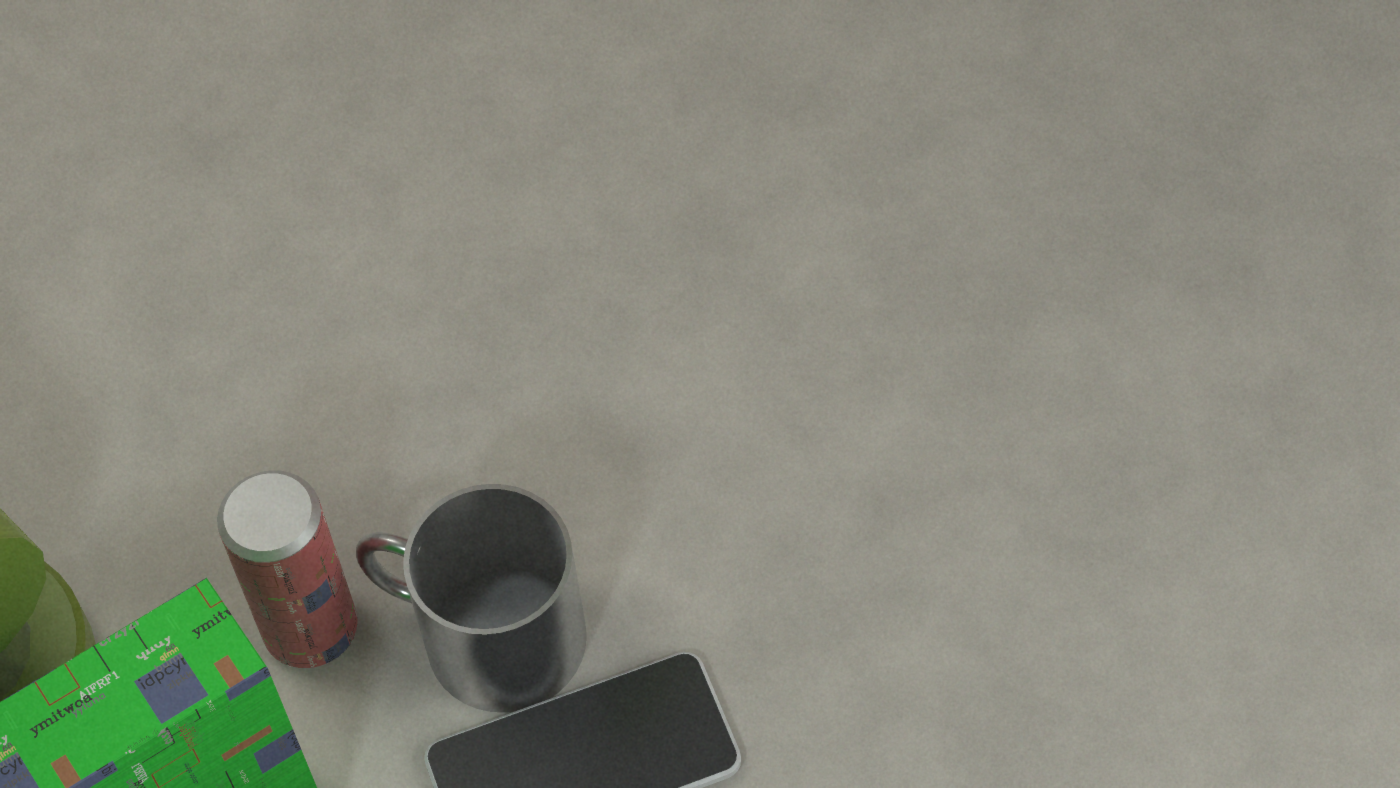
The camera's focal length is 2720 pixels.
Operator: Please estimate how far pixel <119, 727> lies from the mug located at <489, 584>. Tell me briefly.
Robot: Just about 1 foot.
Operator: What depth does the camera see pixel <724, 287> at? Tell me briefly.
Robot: 5 feet, roughly.
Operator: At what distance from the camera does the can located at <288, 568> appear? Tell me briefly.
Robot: Maybe 5 feet.
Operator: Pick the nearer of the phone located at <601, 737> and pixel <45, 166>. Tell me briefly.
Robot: Looks like the phone located at <601, 737>.
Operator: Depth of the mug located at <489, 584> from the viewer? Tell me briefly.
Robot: It's roughly 5 feet from the lens.
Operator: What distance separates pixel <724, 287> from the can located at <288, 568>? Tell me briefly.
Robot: Around 1 foot, point to point.
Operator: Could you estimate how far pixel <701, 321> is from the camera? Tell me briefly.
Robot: 5 feet.
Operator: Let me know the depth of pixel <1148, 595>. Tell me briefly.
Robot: Approximately 5 feet.
